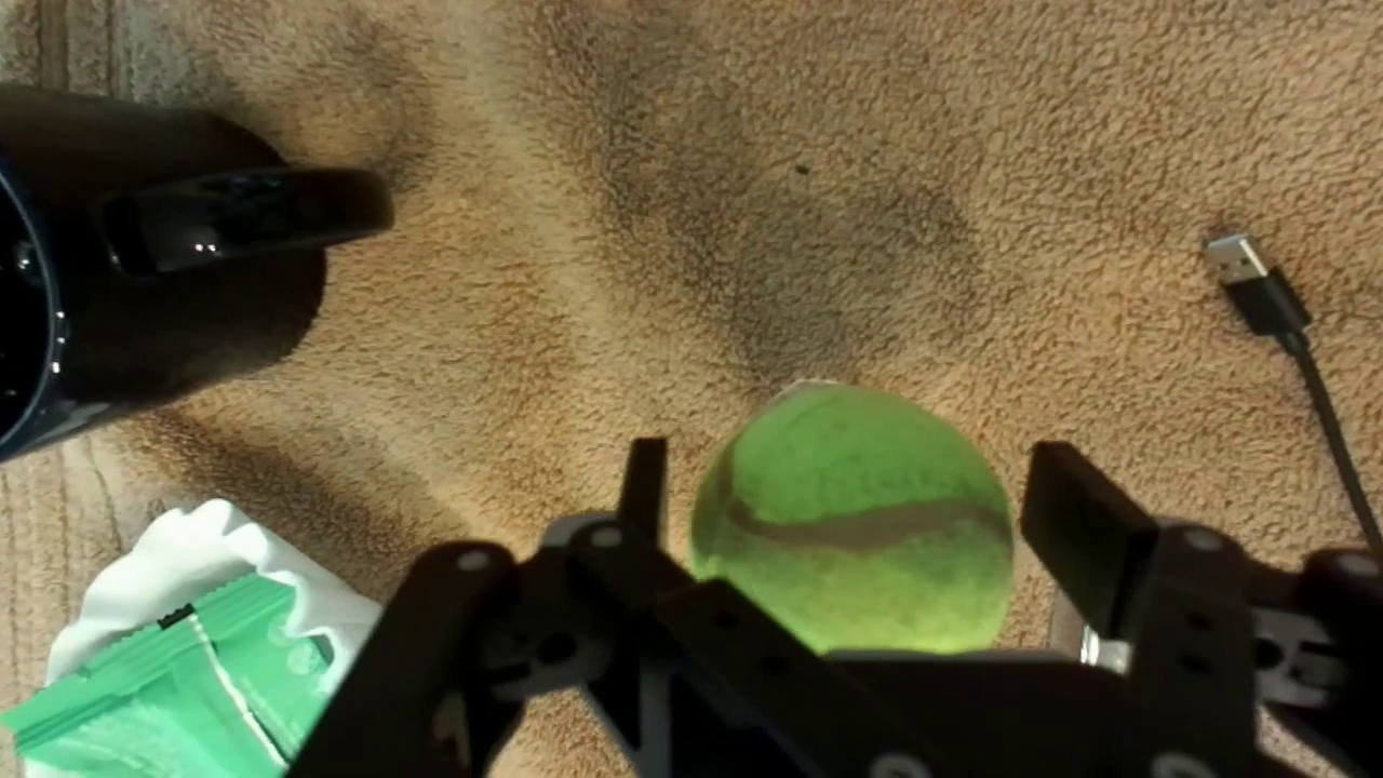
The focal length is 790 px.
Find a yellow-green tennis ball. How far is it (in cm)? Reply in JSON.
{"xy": [851, 520], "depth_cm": 13.7}
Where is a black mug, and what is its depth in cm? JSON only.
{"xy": [165, 230], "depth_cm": 16.3}
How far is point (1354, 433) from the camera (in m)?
0.23
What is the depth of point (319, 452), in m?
0.26
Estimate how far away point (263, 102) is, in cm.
23.0
